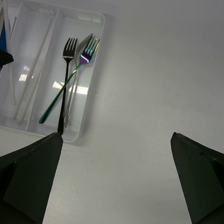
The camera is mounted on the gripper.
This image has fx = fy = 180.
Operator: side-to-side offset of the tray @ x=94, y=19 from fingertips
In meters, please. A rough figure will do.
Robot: About 0.05 meters to the left, I think.
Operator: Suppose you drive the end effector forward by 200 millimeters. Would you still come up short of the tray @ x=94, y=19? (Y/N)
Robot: Y
